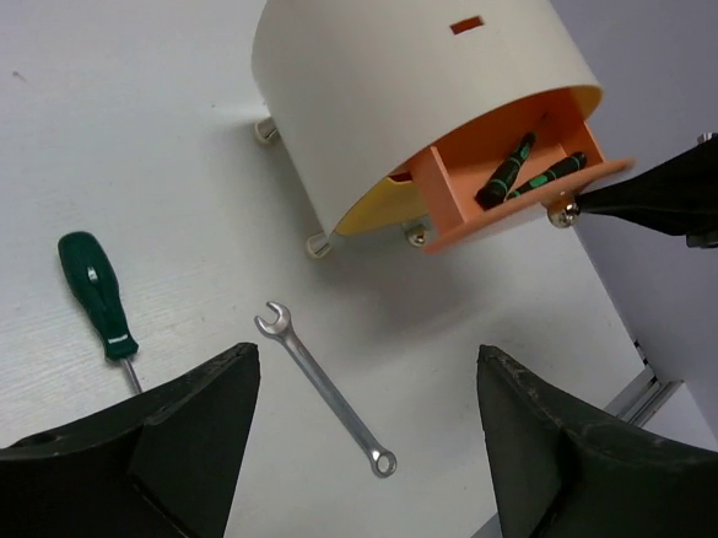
> from the fingertips, is the screwdriver at pixel x=88, y=270 under 30 in away
Reply YES or NO.
YES.
